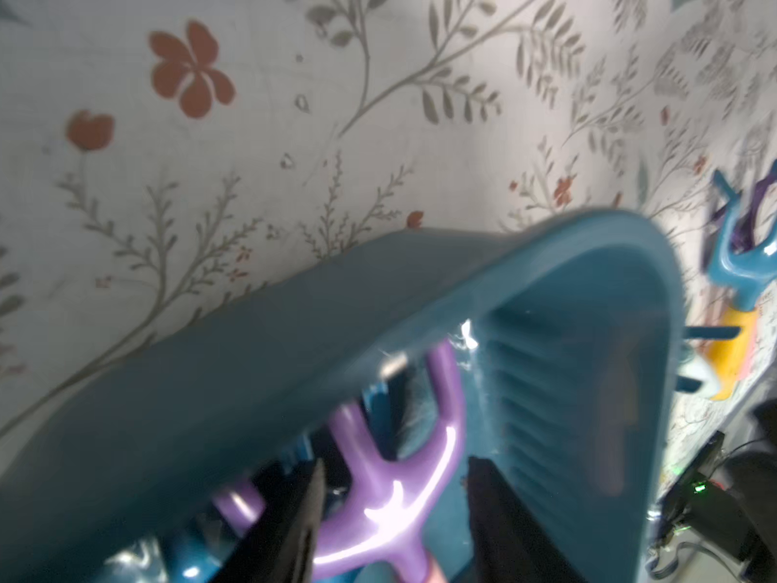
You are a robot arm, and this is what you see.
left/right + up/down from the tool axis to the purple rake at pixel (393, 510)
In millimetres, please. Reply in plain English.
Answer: Slide 1 mm to the right and 28 mm down.
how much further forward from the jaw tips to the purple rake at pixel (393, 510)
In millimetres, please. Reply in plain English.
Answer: Something like 8 mm.
